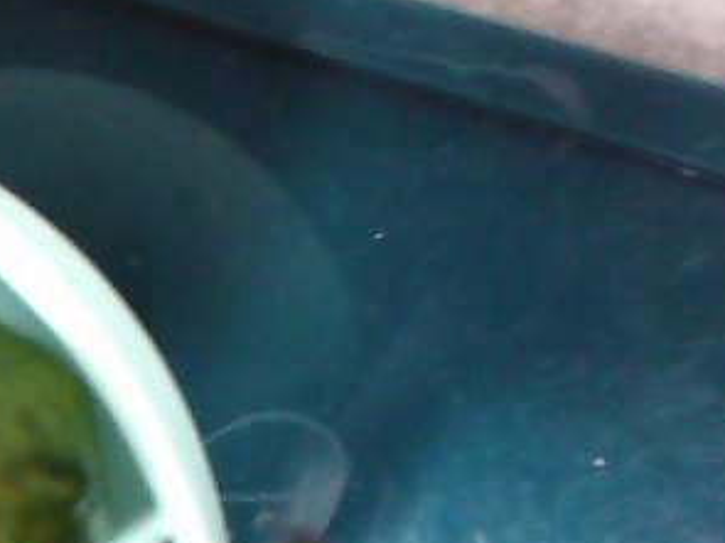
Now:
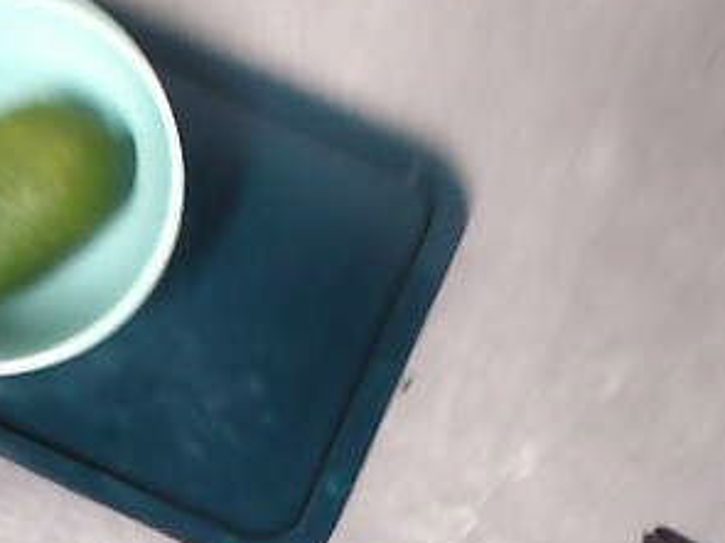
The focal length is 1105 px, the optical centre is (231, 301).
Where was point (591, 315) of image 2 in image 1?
out of view
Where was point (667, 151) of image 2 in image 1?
out of view
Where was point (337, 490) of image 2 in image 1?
out of view
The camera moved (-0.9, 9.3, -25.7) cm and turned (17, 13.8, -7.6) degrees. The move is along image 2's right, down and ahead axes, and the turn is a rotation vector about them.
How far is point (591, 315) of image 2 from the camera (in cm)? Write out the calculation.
Same point in image 1: out of view, so can't triangulate
Depth ≈ 39.9 cm
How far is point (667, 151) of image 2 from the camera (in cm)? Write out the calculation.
Same point in image 1: out of view, so can't triangulate
Depth ≈ 40.8 cm
